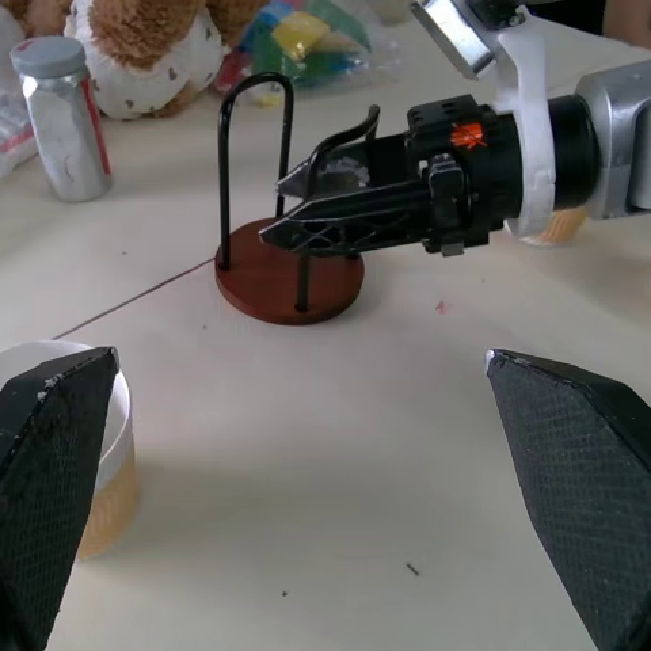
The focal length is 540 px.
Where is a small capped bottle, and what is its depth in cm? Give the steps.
Location: (63, 120)
Edge pixels: (32, 127), (96, 111)
Size in the image = sqrt((96 - 32)^2 + (127 - 111)^2) = 66 px
Physical size ≈ 4.7 cm
Distance = focal length * physical size / size in the image = 540 * 4.7 / 66 = 38.5 cm
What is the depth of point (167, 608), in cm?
23.4
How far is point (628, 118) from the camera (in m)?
0.204
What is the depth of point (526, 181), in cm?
22.0
